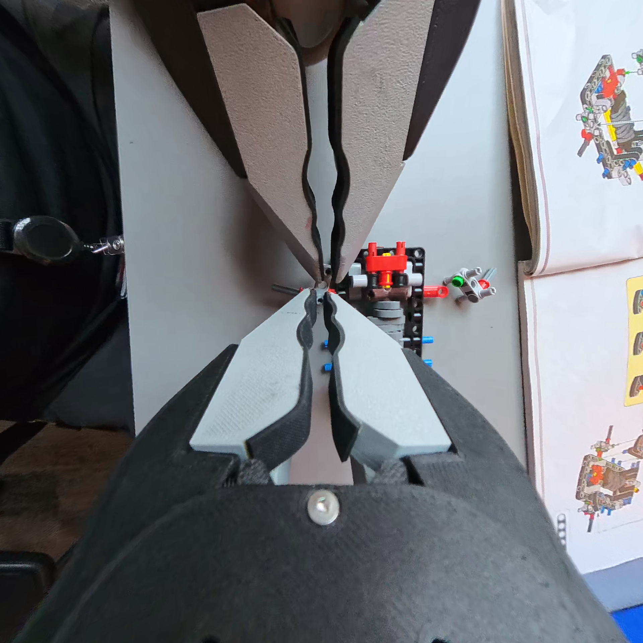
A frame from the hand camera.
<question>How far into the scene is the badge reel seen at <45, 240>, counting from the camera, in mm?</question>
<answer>171 millimetres</answer>
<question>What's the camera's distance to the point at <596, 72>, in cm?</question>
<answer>16.7 centimetres</answer>
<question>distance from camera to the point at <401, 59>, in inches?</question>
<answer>3.1 inches</answer>
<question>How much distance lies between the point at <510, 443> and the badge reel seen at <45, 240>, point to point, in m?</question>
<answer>0.355 metres</answer>
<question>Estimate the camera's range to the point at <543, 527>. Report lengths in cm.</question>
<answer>5.1 centimetres</answer>
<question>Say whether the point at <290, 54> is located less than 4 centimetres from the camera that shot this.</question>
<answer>No</answer>
